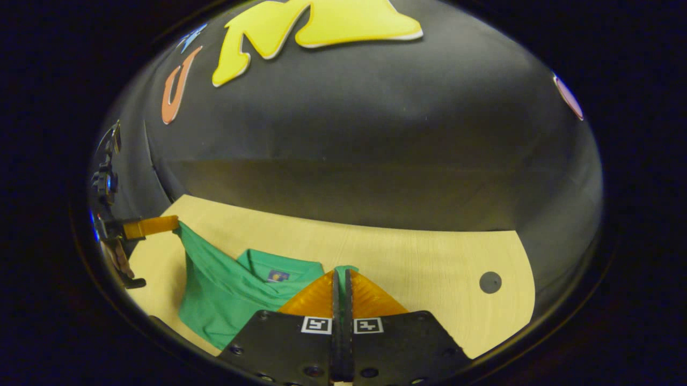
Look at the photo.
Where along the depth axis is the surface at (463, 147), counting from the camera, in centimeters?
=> Looking through the camera, the surface at (463, 147) is about 15.6 centimeters away.
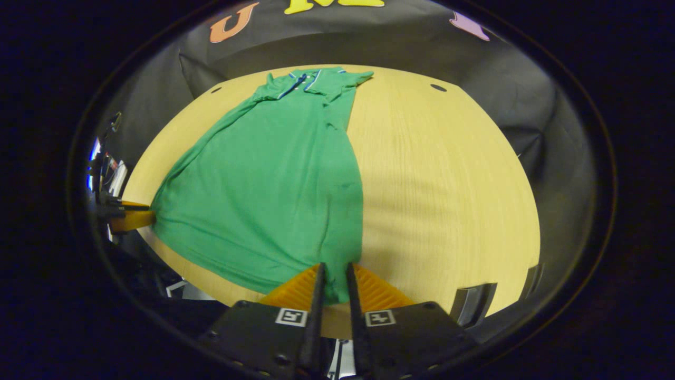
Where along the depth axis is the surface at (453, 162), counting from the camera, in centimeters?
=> Looking through the camera, the surface at (453, 162) is about 19.7 centimeters away.
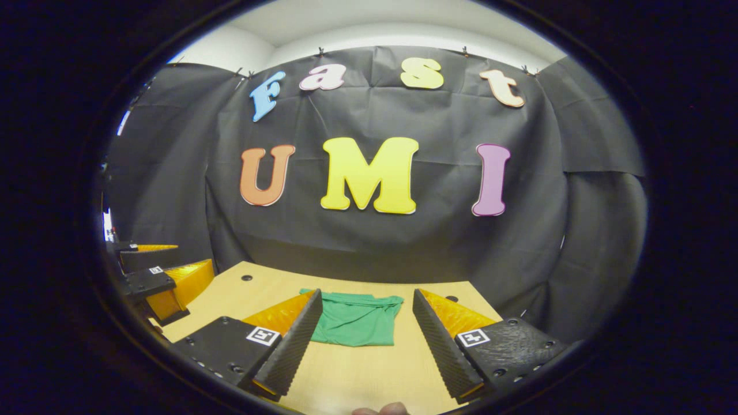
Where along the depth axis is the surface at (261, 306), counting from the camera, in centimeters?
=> Looking through the camera, the surface at (261, 306) is about 46.2 centimeters away.
